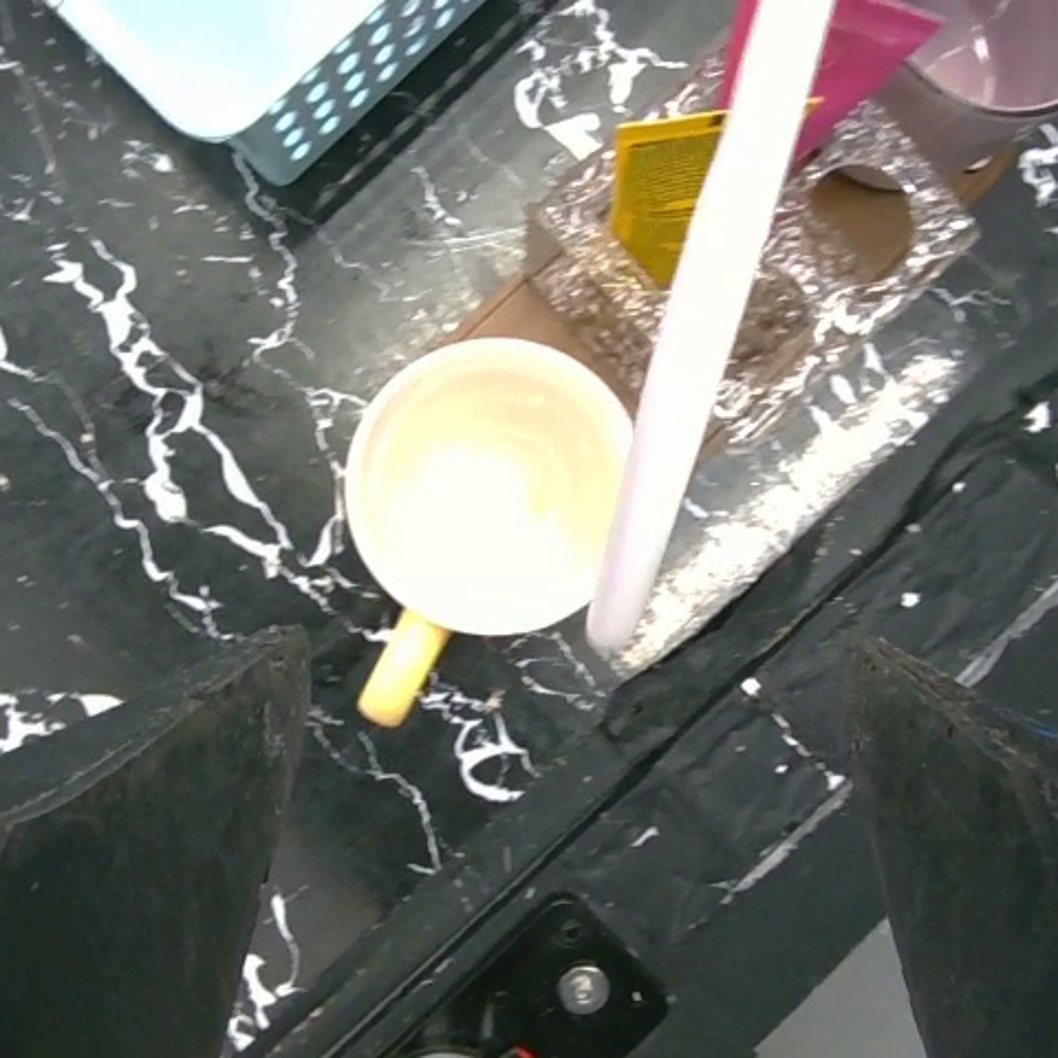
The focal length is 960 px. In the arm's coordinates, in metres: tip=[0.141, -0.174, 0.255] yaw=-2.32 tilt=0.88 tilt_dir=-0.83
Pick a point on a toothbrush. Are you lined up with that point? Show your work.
Toothbrush: pixel (748, 170)
Spot straight below the gripper: (532, 600)
Offset right in the image ≈ 0.015 m
Offset up in the image ≈ 0.057 m
Image right, in the arm's axes = (cos(yaw), sin(yaw)) = (cos(-2.32), sin(-2.32)) = (-0.681, -0.732)
Image up, in the arm's axes = (-sin(yaw), cos(yaw)) = (0.732, -0.681)
Move = offset right × image right + offset up × image up = 0.015 × (-0.681, -0.732) + 0.057 × (0.732, -0.681) = (0.032, -0.050) m
New position = tip + move = (0.141, -0.174) + (0.032, -0.050) = (0.173, -0.224) m
Length of the move = √(0.032² + (-0.050)²) = 0.059 m
Lined up (within 0.02 m)? 0.059 ≥ 0.02, so no
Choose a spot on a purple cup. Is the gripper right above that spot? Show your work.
Purple cup: pixel (1012, 60)
Spot straight below the gripper: (532, 600)
Offset right in the image ≈ 0.168 m
Offset up in the image ≈ 0.182 m
Image right, in the arm's axes = (cos(yaw), sin(yaw)) = (cos(-2.32), sin(-2.32)) = (-0.681, -0.732)
Image up, in the arm's axes = (-sin(yaw), cos(yaw)) = (0.732, -0.681)
Move = offset right × image right + offset up × image up = 0.168 × (-0.681, -0.732) + 0.182 × (0.732, -0.681) = (0.019, -0.247) m
New position = tip + move = (0.141, -0.174) + (0.019, -0.247) = (0.160, -0.421) m
Length of the move = √(0.019² + (-0.247)²) = 0.248 m
Lined up (within 0.02 m)? 0.248 ≥ 0.02, so no
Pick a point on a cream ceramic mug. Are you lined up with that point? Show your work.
Cream ceramic mug: pixel (488, 450)
Spot straight below the gripper: (532, 600)
Offset right in the image ≈ -0.012 m
Offset up in the image ≈ 0.041 m
Image right, in the arm's axes = (cos(yaw), sin(yaw)) = (cos(-2.32), sin(-2.32)) = (-0.681, -0.732)
Image up, in the arm's axes = (-sin(yaw), cos(yaw)) = (0.732, -0.681)
Move = offset right × image right + offset up × image up = -0.012 × (-0.681, -0.732) + 0.041 × (0.732, -0.681) = (0.038, -0.019) m
New position = tip + move = (0.141, -0.174) + (0.038, -0.019) = (0.179, -0.193) m
Length of the move = √(0.038² + (-0.019)²) = 0.042 m
Lined up (within 0.02 m)? 0.042 ≥ 0.02, so no
